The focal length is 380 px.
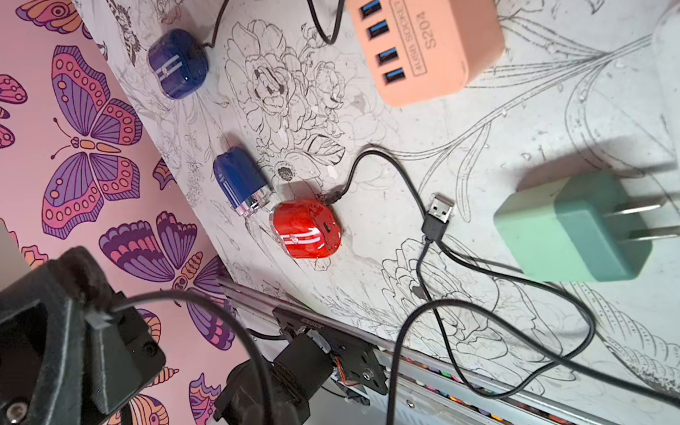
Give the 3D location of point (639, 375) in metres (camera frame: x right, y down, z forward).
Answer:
(0.157, 0.082, 0.243)

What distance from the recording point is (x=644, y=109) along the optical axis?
0.173 m

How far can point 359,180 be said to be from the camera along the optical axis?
30.4 cm

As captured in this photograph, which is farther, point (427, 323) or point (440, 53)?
point (427, 323)

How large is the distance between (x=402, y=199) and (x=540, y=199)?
0.100 meters

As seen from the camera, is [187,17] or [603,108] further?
[187,17]

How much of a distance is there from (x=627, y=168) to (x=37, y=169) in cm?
70.9

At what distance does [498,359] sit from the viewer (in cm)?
31.3

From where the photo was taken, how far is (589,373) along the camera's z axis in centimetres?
26.2

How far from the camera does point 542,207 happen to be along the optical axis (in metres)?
0.192

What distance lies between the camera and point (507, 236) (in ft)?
0.693

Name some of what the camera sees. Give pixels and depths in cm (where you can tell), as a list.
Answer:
- red shaver [305,228]: 33.7 cm
- thin black cable [206,303]
- loose USB plug [439,210]: 26.2 cm
- unplugged green adapter [577,229]: 18.5 cm

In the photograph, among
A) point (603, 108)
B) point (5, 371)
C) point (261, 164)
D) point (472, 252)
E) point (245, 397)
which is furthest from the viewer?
point (245, 397)

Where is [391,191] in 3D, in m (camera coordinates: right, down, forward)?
(0.034, -0.014, 0.288)

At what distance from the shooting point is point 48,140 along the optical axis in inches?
21.87

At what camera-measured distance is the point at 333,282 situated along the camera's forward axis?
1.375 feet

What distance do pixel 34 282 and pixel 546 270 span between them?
0.720 feet
